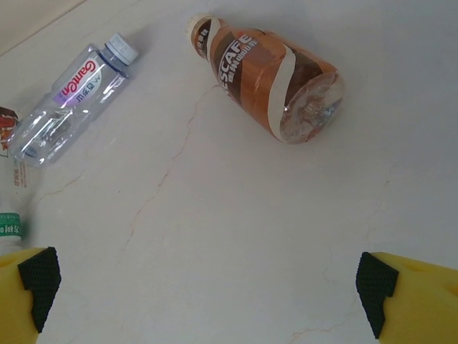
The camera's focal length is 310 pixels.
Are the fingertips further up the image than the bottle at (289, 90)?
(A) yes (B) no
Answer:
B
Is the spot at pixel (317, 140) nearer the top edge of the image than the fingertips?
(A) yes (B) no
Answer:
A
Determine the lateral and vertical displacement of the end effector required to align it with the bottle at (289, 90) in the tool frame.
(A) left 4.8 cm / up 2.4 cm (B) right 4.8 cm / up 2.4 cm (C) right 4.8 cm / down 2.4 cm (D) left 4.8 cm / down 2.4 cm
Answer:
B
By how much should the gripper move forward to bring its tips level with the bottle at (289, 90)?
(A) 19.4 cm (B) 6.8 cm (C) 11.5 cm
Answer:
C
